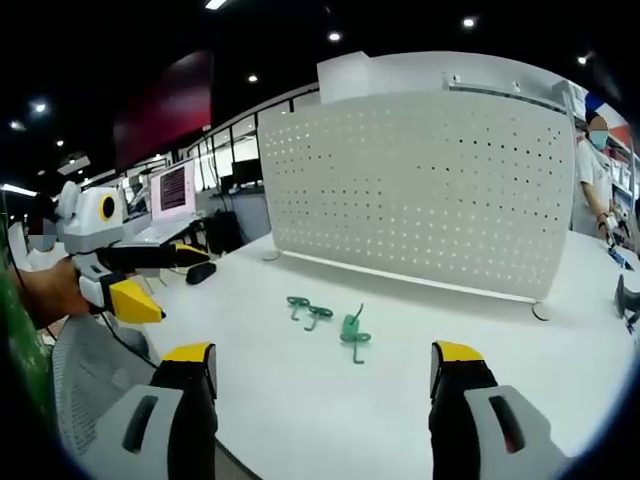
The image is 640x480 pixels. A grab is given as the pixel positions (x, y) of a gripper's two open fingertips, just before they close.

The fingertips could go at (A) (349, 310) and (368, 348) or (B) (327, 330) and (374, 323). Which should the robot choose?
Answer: A

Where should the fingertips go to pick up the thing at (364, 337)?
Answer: [[346, 343], [360, 314]]

